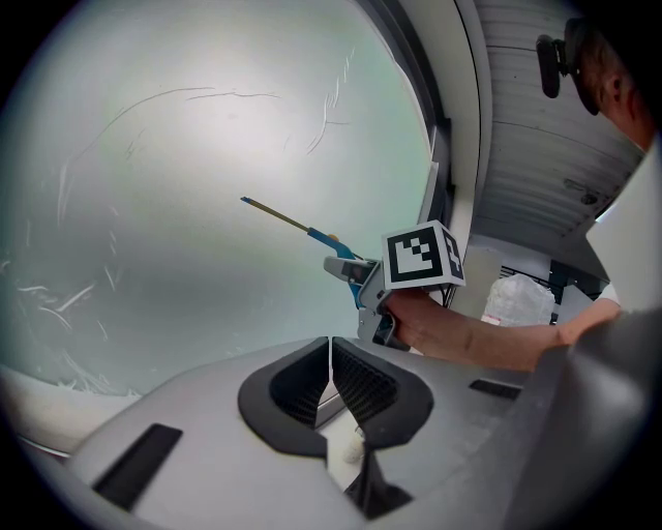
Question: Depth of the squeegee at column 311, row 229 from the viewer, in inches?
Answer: approximately 11.4 in

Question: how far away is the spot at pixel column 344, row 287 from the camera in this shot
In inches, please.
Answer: approximately 17.9 in

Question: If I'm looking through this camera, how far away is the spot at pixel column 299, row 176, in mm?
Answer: approximately 252 mm

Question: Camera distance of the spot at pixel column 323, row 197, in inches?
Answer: approximately 11.9 in

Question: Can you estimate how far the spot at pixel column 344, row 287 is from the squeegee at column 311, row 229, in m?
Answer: approximately 0.227 m

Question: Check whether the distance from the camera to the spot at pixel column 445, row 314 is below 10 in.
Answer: yes

